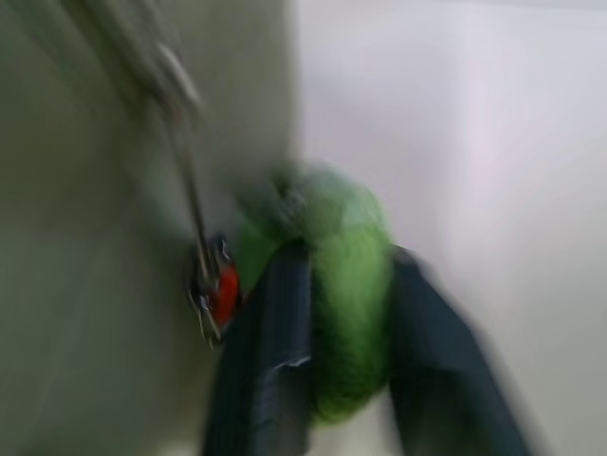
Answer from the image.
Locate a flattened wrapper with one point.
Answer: Not in the image
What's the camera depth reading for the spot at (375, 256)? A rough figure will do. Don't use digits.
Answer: Seven centimetres
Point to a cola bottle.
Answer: Cola bottle not found
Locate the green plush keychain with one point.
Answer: (346, 275)
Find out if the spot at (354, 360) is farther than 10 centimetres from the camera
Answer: No
